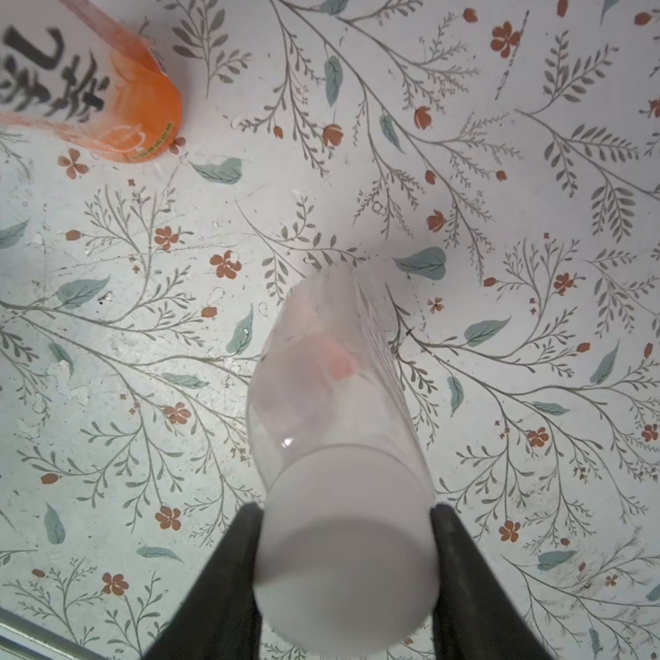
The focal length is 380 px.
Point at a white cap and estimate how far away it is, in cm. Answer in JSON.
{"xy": [346, 580], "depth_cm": 7.4}
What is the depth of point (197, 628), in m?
0.06
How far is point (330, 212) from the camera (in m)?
0.23
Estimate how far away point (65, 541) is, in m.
0.26
